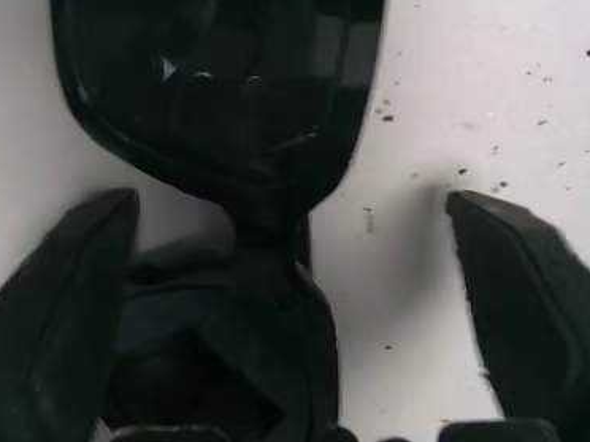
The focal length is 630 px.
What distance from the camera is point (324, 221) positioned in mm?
131

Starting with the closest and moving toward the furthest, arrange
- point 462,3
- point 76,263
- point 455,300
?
point 76,263 < point 462,3 < point 455,300

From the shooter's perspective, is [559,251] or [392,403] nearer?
[559,251]

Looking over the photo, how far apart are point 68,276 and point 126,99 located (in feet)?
0.097

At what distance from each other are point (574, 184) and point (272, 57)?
8.3 centimetres

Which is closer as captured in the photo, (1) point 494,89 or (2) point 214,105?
(2) point 214,105

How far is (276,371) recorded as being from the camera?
0.126 meters

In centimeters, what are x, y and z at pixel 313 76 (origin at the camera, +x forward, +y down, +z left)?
(9.8, -2.3, -0.3)

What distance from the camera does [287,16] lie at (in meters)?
0.093

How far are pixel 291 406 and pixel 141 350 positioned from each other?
0.104ft

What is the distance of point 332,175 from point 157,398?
5.9 cm

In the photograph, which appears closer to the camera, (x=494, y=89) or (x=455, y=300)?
(x=494, y=89)

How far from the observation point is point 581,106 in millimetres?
135

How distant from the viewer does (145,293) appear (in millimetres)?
116

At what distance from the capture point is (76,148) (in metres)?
0.108

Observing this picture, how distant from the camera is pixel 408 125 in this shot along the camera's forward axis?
125mm

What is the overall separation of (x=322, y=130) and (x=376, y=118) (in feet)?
0.079

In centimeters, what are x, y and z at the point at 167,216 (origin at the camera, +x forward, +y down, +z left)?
(11.9, -0.1, 2.5)

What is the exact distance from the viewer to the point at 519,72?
12.6 centimetres

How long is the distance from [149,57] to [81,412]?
0.178ft

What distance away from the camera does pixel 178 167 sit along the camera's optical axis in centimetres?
10.3

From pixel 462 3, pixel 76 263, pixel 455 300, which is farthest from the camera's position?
pixel 455 300

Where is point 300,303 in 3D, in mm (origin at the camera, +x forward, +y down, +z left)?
(122, 15, -1)
